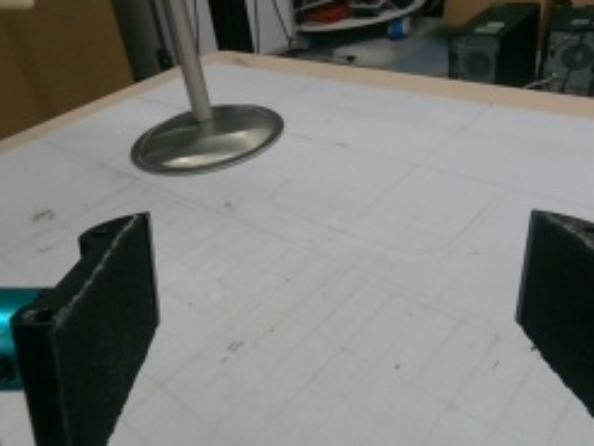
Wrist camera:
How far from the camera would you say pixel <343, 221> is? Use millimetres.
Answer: 357 millimetres.
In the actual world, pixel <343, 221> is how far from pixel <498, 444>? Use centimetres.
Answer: 17.8 centimetres.
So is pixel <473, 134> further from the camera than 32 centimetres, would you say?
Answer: Yes.
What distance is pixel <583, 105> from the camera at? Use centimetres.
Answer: 45.7 centimetres.
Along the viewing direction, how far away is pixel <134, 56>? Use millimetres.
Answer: 2374 millimetres.
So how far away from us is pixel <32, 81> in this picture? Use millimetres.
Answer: 1689 millimetres.
